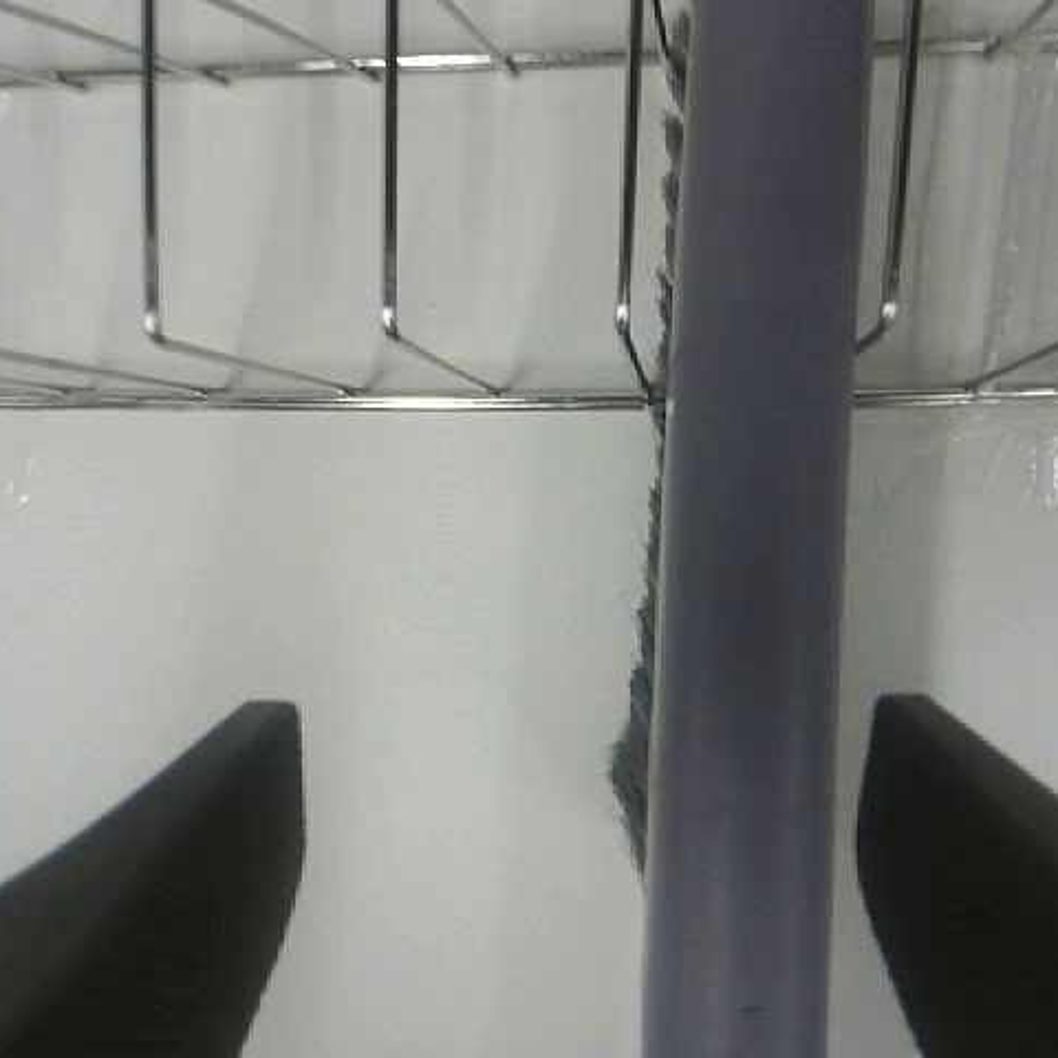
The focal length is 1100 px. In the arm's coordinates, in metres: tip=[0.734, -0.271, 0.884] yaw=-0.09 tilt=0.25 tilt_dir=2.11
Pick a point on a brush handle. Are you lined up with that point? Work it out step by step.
Brush handle: at (781, 67)
Spot straight below the gripper: (658, 516)
Error right in the image ≈ 0.022 m
Error up in the image ≈ 0.089 m
Image right, in the arm's axes = (cos(yaw), sin(yaw)) = (cos(-0.09), sin(-0.09)) = (0.996, -0.090)
Image up, in the arm's axes = (-sin(yaw), cos(yaw)) = (0.090, 0.996)
Move = error right × image right + error up × image up = 0.022 × (0.996, -0.090) + 0.089 × (0.090, 0.996) = (0.030, 0.087) m
Goal = tip + move = (0.734, -0.271) + (0.030, 0.087) = (0.764, -0.184) m
Length of the move = √(0.030² + 0.087²) = 0.092 m
Lined up (within 0.02 m)? 0.092 ≥ 0.02, so no
